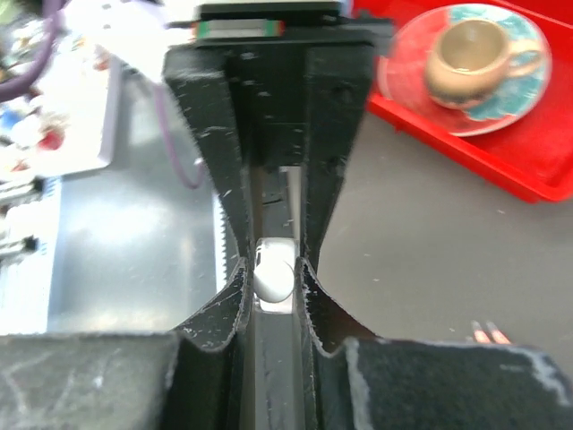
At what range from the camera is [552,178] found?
1.471ft

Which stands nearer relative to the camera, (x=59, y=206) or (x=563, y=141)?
(x=563, y=141)

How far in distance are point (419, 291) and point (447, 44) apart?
32.5cm

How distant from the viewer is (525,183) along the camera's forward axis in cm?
39.2

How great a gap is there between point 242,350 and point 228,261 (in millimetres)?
483

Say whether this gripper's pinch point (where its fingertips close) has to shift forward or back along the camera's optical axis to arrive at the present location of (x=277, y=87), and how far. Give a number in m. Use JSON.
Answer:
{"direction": "back", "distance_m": 0.018}

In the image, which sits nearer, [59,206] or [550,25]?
[550,25]

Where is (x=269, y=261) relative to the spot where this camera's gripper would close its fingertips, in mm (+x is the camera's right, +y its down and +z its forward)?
(-4, -1, 6)

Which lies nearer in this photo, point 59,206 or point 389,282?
point 389,282

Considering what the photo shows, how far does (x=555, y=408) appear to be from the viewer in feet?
0.10

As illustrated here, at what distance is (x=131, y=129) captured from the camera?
685 mm

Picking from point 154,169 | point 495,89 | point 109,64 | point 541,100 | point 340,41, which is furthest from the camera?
point 109,64

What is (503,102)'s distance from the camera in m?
0.48

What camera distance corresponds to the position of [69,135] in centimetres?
68.5

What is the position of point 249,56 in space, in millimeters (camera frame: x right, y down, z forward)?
(-12, -53, 116)

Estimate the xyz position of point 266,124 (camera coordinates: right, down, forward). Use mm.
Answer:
(-9, -41, 155)

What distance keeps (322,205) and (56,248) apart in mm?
681

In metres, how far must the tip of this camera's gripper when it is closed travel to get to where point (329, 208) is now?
0.03

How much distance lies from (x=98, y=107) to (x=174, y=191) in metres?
0.24

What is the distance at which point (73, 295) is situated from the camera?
61.8cm

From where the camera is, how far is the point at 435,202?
489mm

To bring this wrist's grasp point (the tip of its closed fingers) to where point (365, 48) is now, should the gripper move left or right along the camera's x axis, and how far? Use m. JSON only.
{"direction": "right", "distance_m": 0.029}

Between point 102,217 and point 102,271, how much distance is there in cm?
10.3

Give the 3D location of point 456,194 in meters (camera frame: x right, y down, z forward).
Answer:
(0.235, -0.032, 0.484)

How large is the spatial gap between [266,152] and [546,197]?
1.176 feet

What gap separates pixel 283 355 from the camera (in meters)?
0.49

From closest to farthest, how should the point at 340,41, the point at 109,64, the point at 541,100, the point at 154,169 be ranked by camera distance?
the point at 340,41 < the point at 541,100 < the point at 154,169 < the point at 109,64
